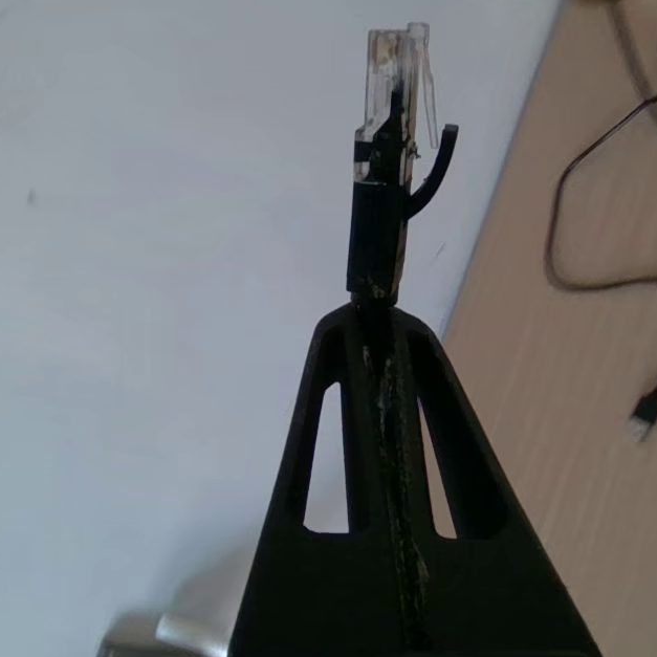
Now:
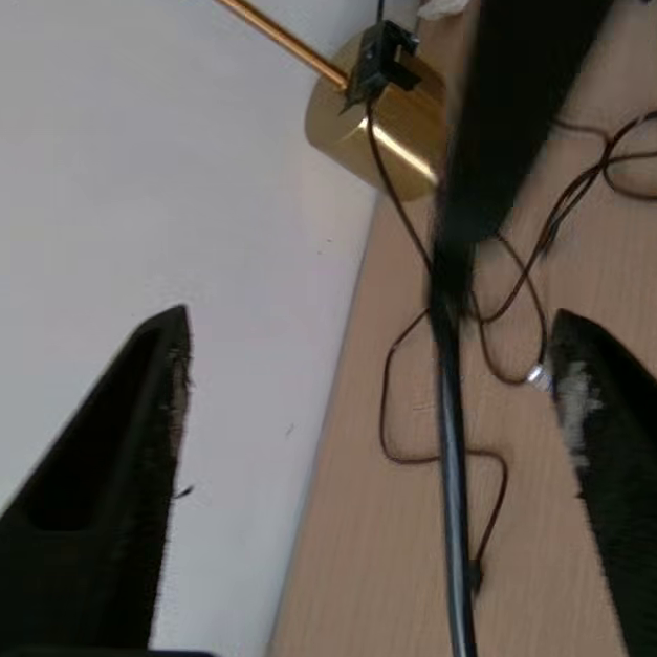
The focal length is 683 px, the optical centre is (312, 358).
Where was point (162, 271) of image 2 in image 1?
[331, 52]
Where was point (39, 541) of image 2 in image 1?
on the gripper
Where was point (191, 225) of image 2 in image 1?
[365, 2]
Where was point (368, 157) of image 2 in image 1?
out of view
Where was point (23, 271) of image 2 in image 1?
[190, 30]
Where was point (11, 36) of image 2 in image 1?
out of view
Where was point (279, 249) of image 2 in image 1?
[453, 45]
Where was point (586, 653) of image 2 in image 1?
out of view
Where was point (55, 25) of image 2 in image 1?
out of view
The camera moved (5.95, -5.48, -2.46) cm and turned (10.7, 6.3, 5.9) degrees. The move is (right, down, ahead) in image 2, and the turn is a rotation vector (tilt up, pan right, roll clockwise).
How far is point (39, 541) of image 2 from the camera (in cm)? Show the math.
Same point in image 1: it moves with the camera, so can't triangulate
Depth by eye ≈ 7.7 cm
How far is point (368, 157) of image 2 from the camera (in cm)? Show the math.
Same point in image 1: out of view, so can't triangulate
Depth by eye ≈ 59.2 cm
